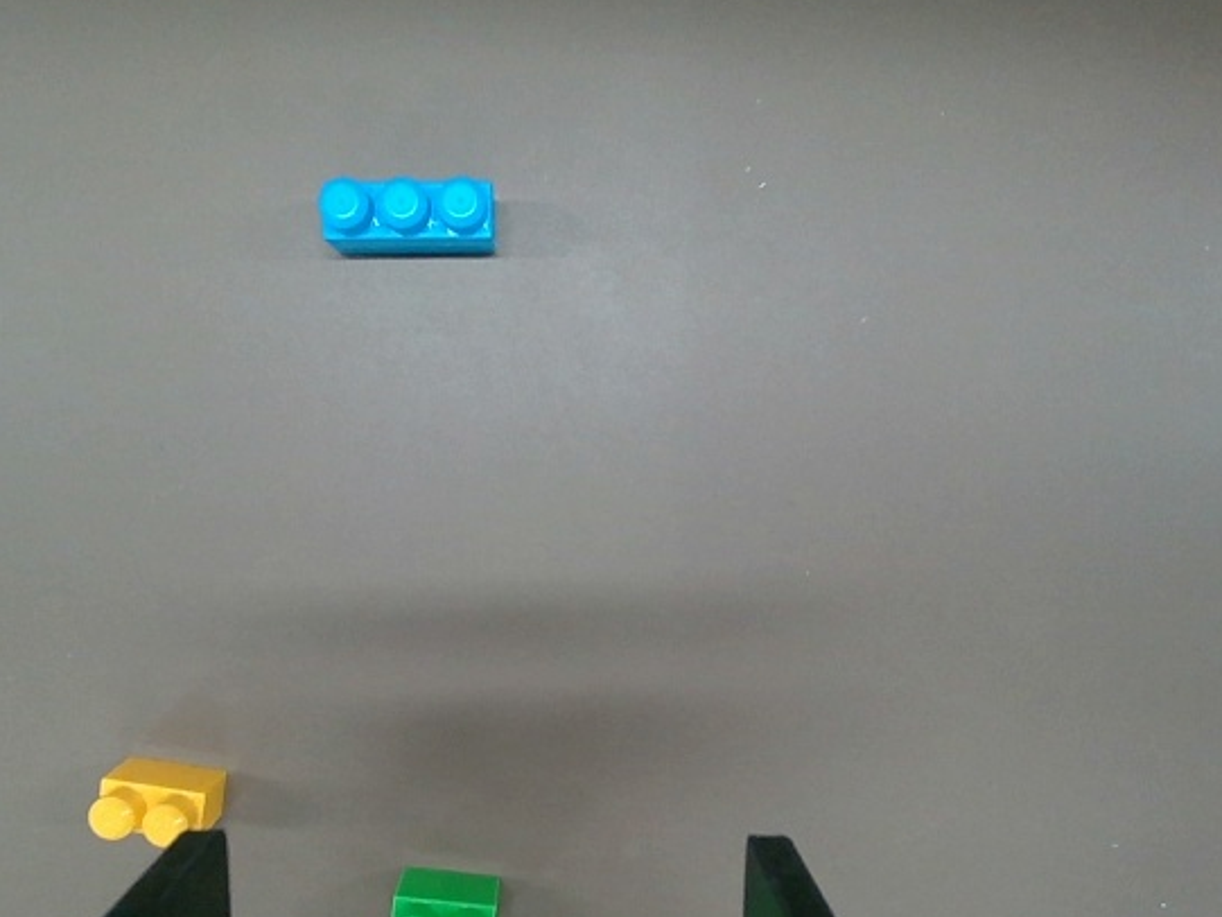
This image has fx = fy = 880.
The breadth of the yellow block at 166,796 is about 6.8 cm.
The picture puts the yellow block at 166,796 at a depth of 52.0 cm.
